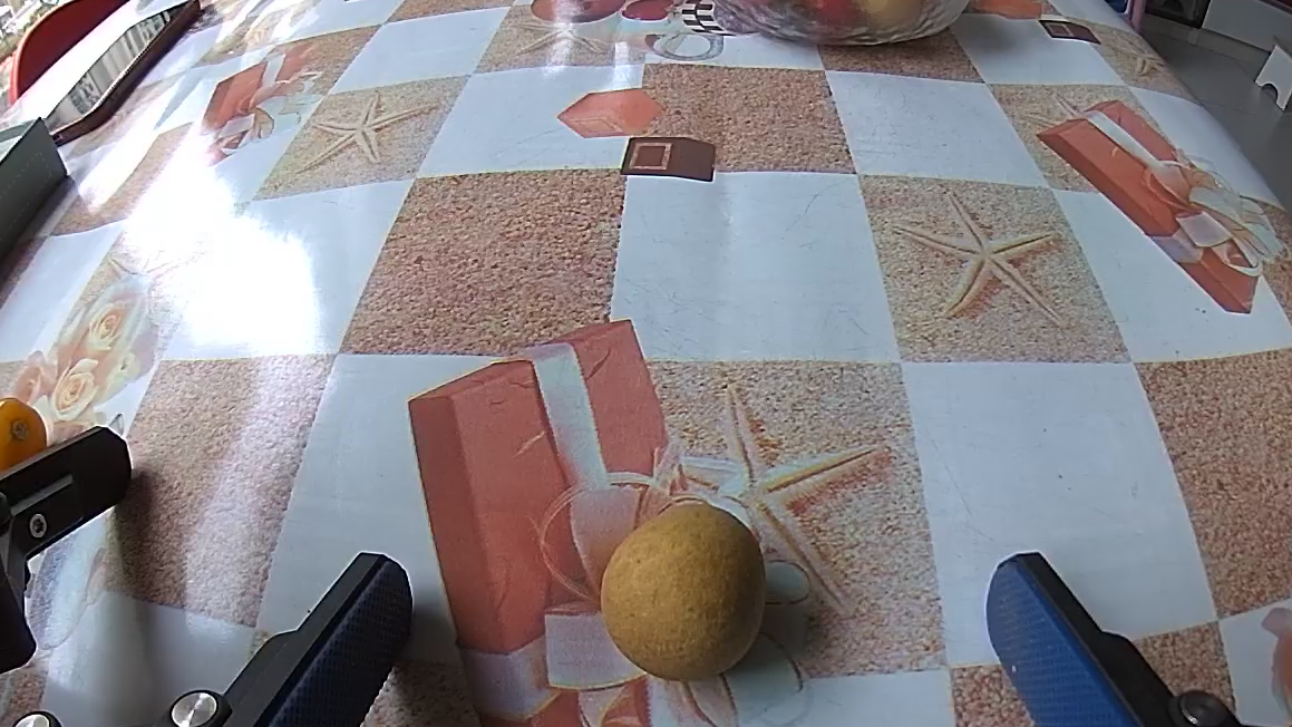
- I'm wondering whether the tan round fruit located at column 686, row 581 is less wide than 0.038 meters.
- Yes
